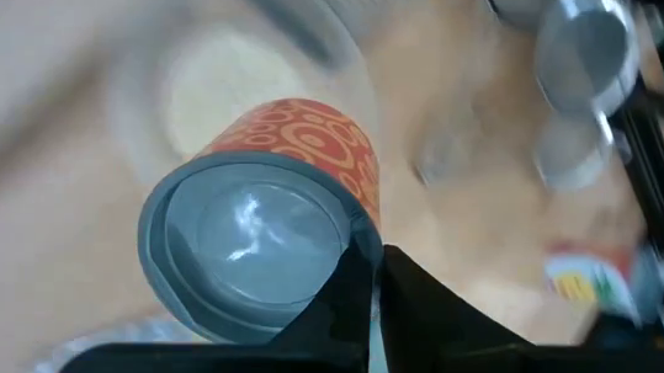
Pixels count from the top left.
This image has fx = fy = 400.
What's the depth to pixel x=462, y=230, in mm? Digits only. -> 378
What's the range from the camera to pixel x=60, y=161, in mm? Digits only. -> 222
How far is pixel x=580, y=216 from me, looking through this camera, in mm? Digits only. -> 481
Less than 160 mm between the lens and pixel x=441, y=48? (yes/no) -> No.
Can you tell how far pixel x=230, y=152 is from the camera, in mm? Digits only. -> 94
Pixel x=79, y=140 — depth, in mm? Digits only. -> 227
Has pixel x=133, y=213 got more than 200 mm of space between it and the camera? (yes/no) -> Yes.
